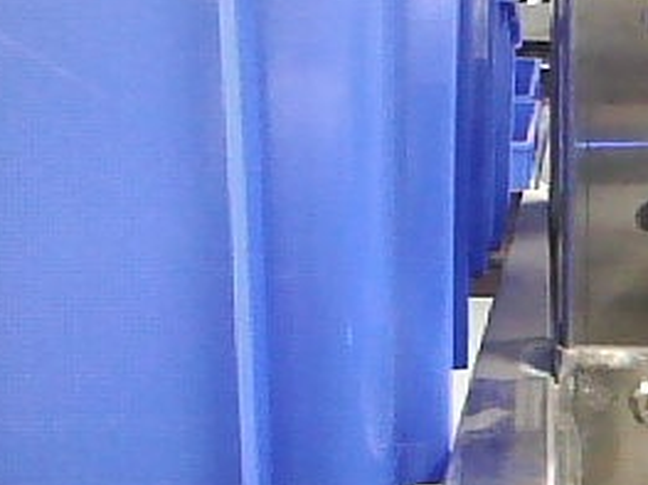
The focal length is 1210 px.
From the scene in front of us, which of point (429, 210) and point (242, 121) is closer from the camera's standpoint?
point (242, 121)

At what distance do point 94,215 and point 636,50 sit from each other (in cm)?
13.8

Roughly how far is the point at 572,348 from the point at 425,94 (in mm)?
100

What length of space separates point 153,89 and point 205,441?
0.218 feet

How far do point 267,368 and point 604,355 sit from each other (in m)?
0.114

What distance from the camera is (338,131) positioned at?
0.222m

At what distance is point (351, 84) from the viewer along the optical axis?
0.725 ft

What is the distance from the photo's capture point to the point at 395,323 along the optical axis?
0.238 m

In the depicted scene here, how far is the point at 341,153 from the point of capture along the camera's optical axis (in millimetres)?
223

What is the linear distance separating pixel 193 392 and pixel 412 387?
0.046 metres

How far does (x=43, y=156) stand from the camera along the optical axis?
22.8 centimetres

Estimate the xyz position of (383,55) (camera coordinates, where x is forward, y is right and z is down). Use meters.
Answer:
(0.223, 0.011, -0.034)

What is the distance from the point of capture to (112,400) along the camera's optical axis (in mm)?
236

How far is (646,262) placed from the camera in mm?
303

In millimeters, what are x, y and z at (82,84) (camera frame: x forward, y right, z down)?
(225, -43, -28)

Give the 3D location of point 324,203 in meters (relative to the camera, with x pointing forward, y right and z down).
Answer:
(0.224, 0.000, -0.007)

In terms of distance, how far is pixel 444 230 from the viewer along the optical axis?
0.250m

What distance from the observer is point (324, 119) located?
222 millimetres

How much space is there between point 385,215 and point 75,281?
58mm
